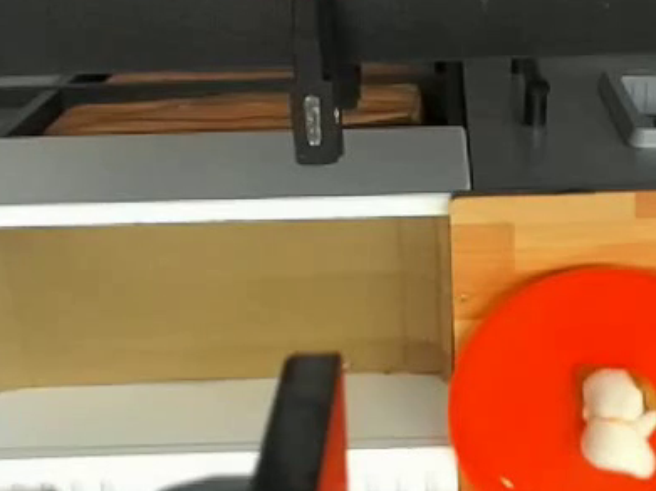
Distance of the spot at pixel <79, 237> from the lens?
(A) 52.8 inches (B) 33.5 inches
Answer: B
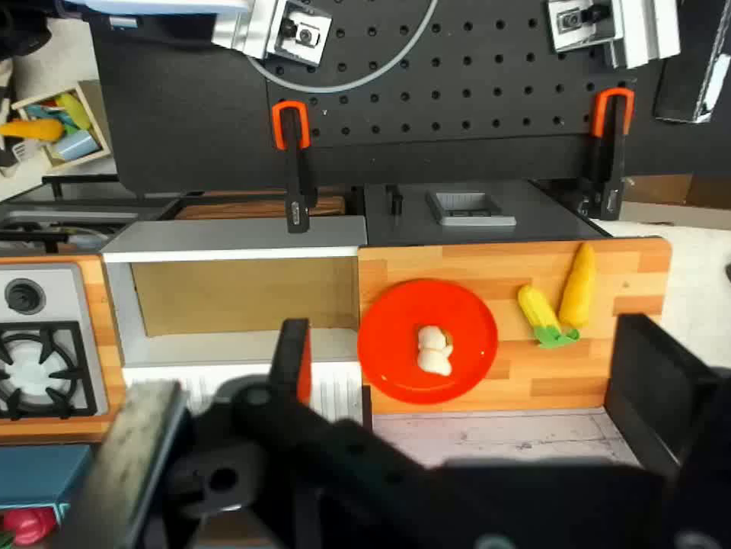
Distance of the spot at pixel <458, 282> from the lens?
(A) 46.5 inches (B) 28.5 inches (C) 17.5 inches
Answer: B
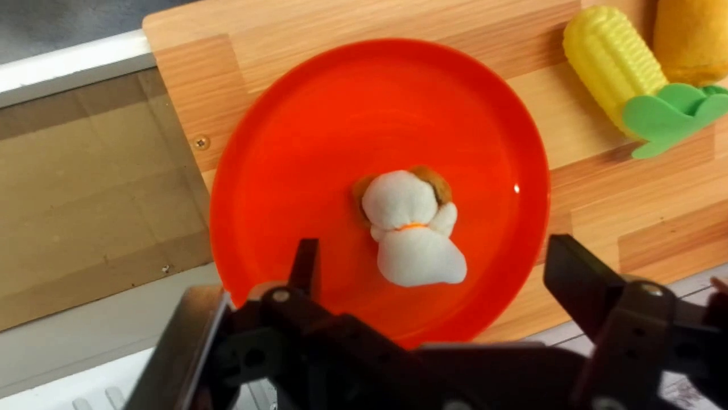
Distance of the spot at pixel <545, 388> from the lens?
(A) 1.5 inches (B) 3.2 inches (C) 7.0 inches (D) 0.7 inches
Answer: B
